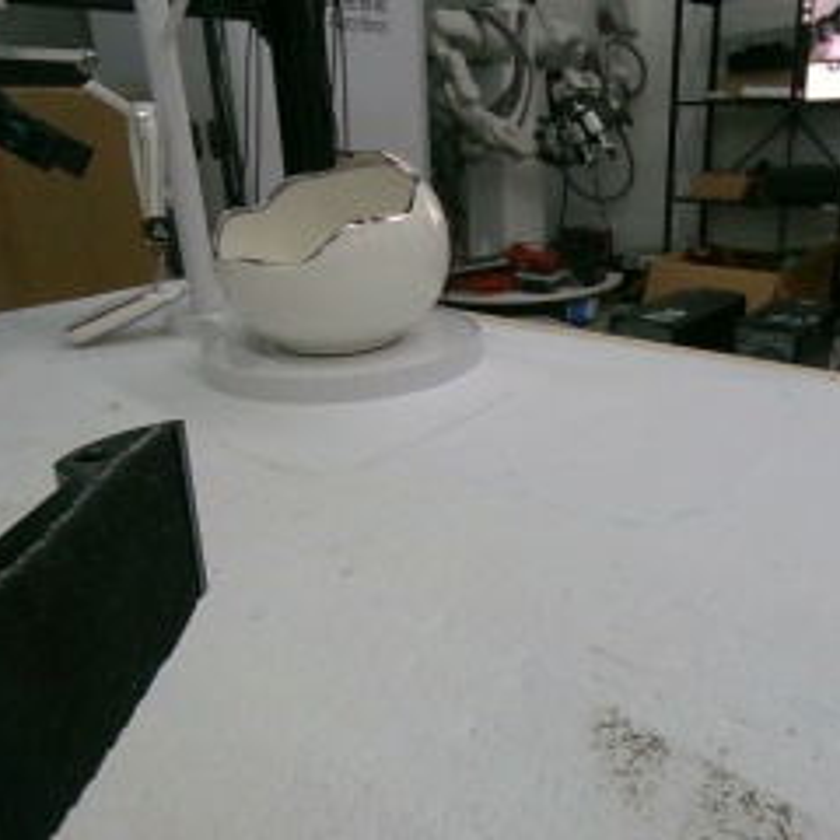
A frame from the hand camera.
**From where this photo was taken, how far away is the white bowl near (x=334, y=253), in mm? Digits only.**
383

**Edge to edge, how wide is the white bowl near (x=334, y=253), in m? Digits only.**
0.126

